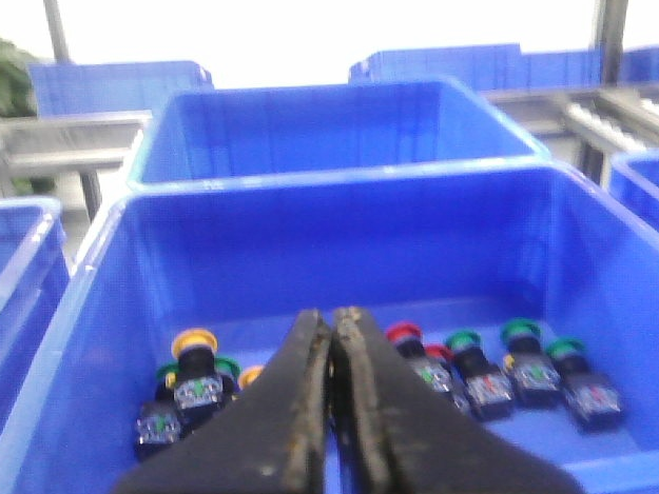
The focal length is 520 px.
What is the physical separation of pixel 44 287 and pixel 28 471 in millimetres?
193

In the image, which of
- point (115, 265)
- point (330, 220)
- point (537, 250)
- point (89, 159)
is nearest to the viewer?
point (115, 265)

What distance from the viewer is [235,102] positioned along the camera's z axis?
2.479ft

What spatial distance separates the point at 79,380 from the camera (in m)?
0.323

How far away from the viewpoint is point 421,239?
52.8 centimetres

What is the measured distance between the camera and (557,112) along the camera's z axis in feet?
3.936

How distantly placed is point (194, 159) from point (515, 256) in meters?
0.491

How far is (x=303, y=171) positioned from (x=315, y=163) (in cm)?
2.4

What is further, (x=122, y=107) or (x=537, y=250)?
(x=122, y=107)

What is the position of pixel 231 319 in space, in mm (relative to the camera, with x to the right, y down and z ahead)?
(-104, 77, 551)

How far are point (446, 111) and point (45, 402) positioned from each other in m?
0.650

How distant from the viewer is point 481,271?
1.833 feet

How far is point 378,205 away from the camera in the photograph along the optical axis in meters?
0.500

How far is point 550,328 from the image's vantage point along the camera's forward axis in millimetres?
534

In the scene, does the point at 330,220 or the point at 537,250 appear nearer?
the point at 330,220

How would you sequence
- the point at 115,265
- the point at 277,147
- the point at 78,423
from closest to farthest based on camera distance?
the point at 78,423, the point at 115,265, the point at 277,147

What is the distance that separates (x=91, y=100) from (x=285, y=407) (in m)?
1.591

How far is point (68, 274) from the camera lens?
461 mm

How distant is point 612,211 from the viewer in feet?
1.390

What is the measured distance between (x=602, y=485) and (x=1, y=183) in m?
1.187

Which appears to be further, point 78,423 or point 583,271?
point 583,271

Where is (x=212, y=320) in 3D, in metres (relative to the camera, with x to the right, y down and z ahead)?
(-0.123, 0.077, 0.549)

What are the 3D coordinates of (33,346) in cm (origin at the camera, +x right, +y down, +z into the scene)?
(-21.2, 7.1, 37.7)
